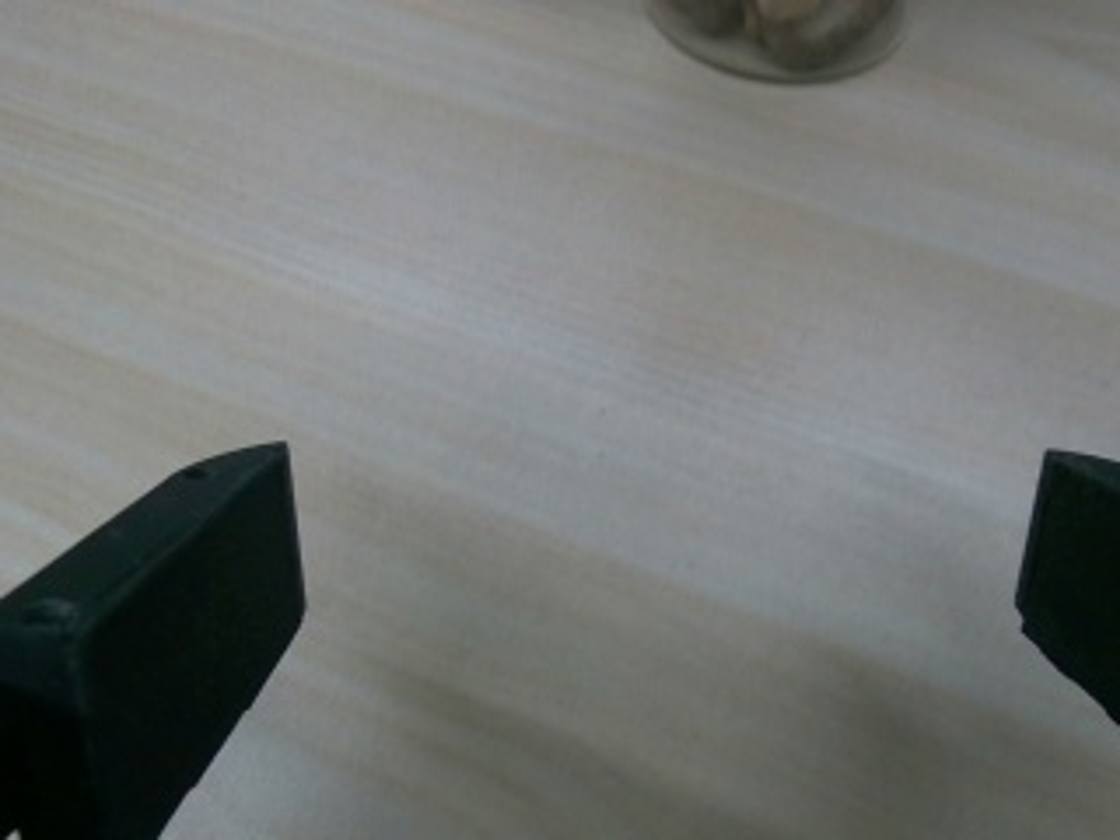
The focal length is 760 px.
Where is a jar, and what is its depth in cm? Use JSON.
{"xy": [768, 40], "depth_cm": 16.3}
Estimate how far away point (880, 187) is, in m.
0.158
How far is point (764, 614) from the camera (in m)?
0.120
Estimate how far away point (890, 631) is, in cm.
11.9
